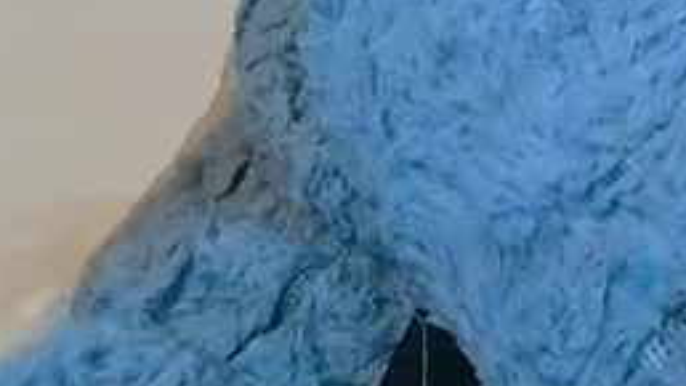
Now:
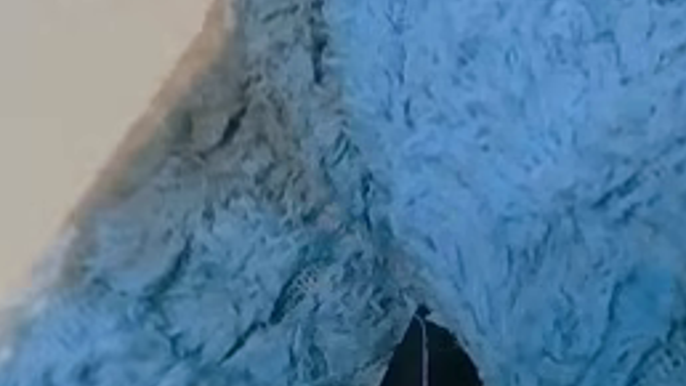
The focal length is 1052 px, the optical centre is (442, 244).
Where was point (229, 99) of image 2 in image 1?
moved
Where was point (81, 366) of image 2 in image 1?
moved
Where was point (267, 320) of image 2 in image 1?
moved
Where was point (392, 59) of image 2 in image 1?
moved
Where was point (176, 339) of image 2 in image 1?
moved
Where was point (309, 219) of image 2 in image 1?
moved
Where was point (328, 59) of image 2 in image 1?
moved
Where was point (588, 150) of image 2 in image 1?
moved
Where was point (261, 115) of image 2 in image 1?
moved
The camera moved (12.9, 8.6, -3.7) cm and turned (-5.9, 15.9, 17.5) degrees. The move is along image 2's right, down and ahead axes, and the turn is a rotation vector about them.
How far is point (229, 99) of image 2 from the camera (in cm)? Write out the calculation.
Same point in image 1: it moved, so can't triangulate
Depth ≈ 11.2 cm
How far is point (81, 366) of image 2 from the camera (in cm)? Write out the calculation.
Same point in image 1: it moved, so can't triangulate
Depth ≈ 10.2 cm
